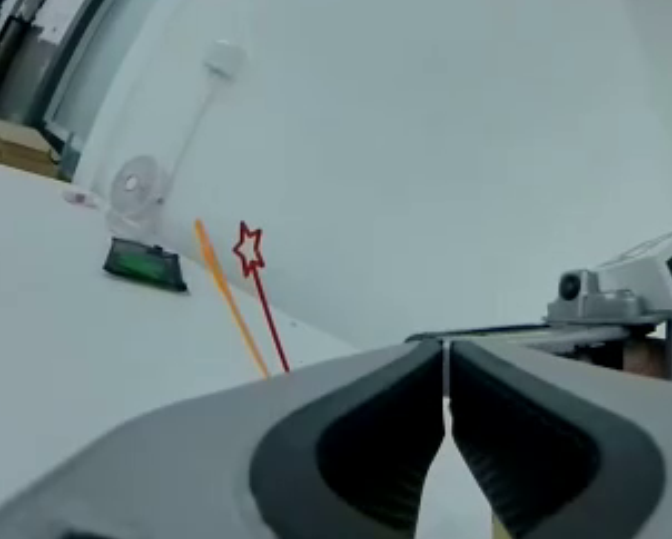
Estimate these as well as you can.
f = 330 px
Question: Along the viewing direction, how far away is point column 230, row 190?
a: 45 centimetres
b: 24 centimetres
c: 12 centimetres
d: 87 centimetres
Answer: d

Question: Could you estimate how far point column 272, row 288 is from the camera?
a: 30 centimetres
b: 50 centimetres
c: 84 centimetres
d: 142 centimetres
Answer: c

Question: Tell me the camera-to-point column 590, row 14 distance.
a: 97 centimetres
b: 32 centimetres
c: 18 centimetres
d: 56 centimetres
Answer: d

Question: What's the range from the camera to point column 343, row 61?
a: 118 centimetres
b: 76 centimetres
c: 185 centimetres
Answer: b

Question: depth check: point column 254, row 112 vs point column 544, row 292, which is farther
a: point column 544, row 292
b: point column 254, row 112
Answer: b

